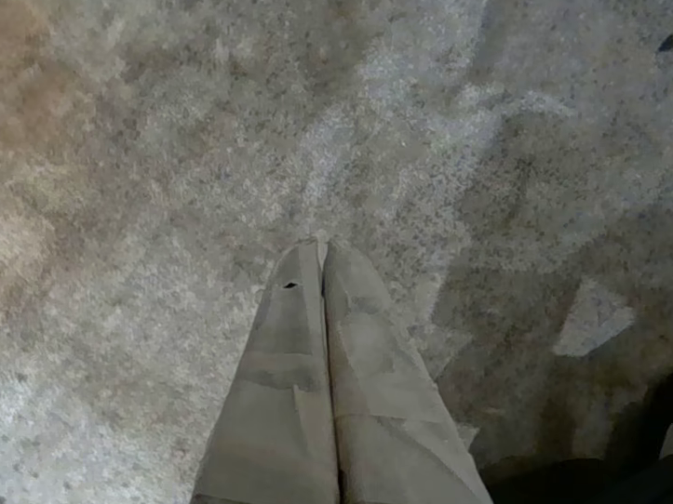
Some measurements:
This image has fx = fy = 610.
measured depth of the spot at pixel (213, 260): 19 inches
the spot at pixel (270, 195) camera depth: 19 inches
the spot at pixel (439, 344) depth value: 20 inches
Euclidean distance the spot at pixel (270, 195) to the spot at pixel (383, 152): 4 inches
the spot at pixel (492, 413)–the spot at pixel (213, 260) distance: 11 inches
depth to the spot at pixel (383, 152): 19 inches
